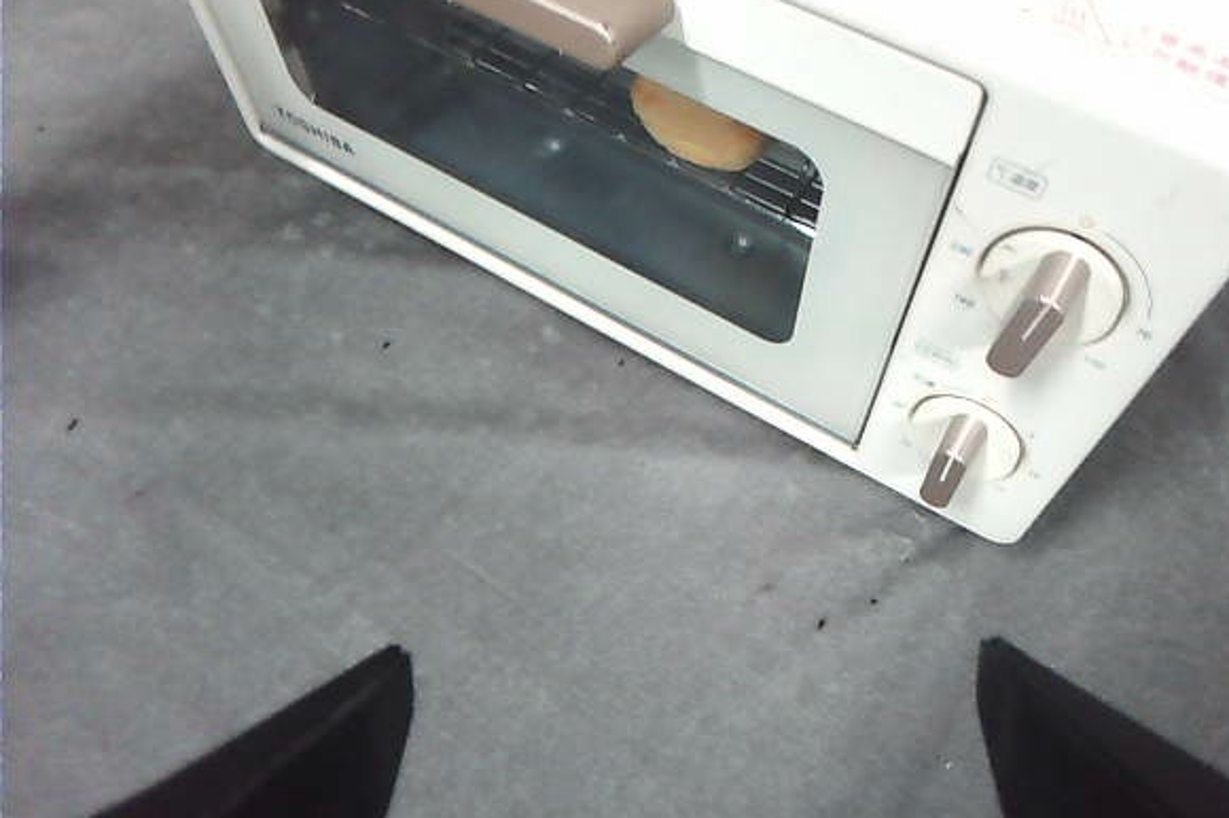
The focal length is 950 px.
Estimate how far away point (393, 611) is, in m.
0.350
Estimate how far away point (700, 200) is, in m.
0.425
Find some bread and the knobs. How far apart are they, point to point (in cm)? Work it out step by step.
Bread: pixel (696, 128), depth ≈ 30.4 cm
Knobs: pixel (1035, 310), depth ≈ 22.6 cm
Difference in the image plane ≈ 10.5 cm
Depth difference = 30.4 − 22.6 = 7.8 cm
Distance = √(difference in the image plane² + depth difference²) = √(10.5² + 7.8²) = 13.1 cm
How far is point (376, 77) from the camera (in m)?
0.422
